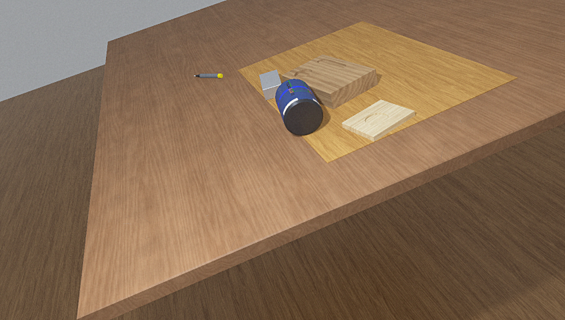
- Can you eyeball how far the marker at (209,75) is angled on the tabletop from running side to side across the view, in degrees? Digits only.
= 31
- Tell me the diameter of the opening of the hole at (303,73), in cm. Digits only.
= 4
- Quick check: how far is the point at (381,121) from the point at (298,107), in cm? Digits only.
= 15
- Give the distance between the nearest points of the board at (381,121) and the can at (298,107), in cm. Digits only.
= 4
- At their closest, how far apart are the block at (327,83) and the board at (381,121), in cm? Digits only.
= 7
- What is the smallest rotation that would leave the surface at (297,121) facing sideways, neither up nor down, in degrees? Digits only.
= 0
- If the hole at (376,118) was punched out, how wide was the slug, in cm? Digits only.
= 4
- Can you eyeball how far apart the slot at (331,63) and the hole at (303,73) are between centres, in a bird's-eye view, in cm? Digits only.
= 7
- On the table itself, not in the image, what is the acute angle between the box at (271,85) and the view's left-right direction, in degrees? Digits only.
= 83
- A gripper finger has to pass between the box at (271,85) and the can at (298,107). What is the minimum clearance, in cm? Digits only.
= 10
